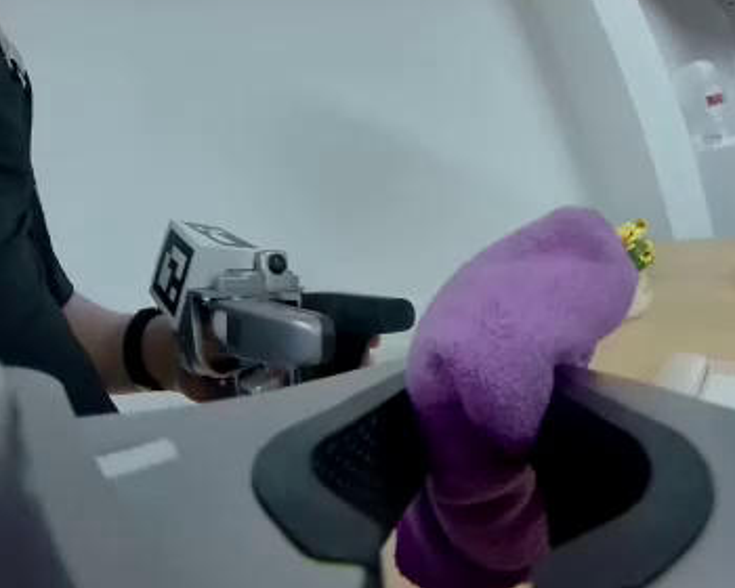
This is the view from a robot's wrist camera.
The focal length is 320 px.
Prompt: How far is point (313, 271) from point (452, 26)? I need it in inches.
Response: That's roughly 35.1 inches.

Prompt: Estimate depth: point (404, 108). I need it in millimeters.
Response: I'd estimate 788 millimeters.

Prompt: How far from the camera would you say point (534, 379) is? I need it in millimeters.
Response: Roughly 78 millimeters.

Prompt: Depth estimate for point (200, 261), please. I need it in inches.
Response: Approximately 9.1 inches.

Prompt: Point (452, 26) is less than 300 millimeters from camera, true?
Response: Nope

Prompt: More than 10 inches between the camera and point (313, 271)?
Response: Yep

